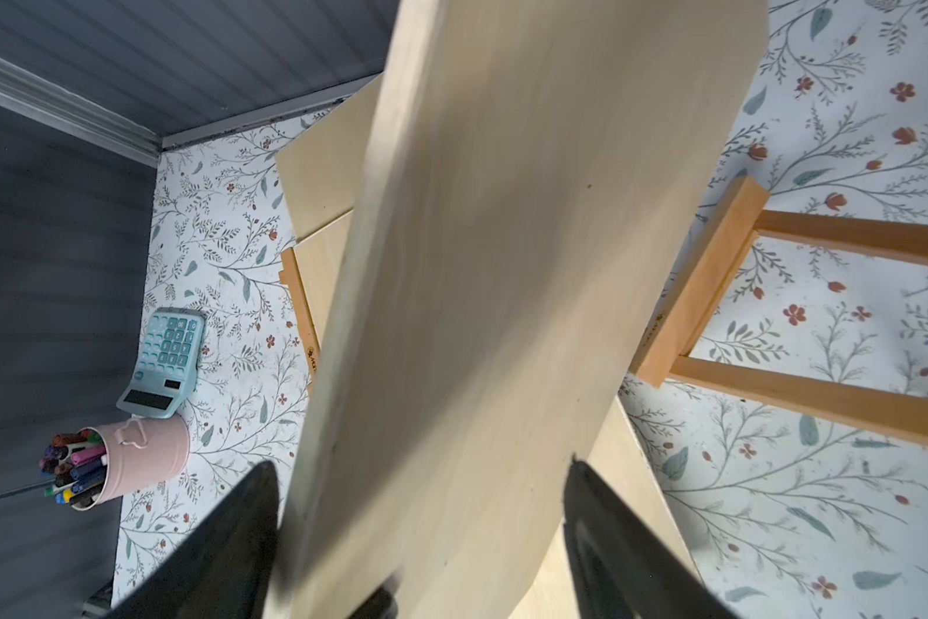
> Figure out whether the small wooden easel at (856, 407) lies left or right of the hand.
[A] left
[B] right
[B] right
